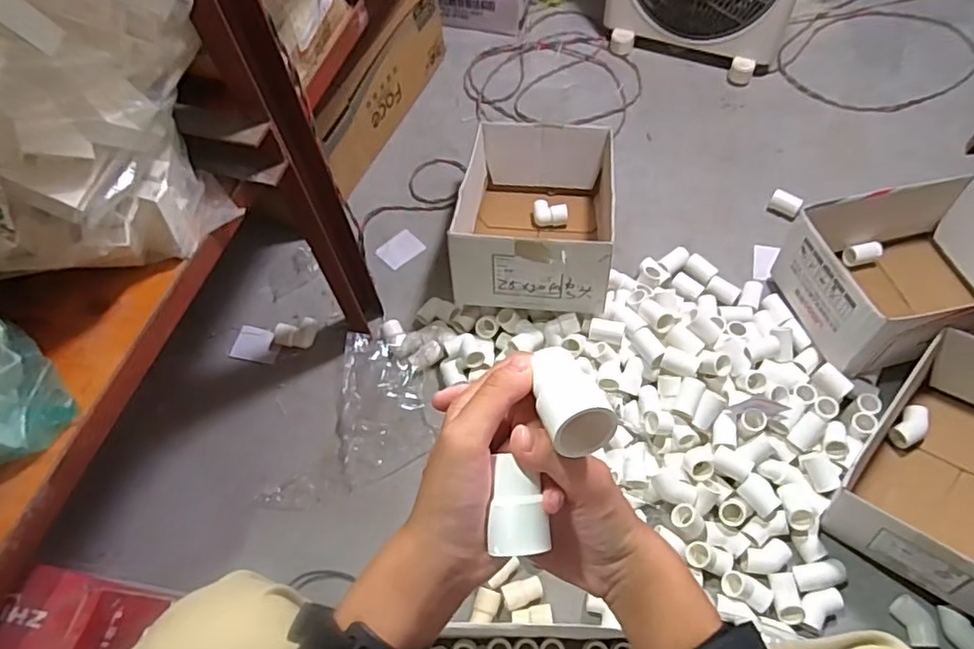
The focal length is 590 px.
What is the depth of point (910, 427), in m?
0.803
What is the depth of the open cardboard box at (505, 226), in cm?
90.5
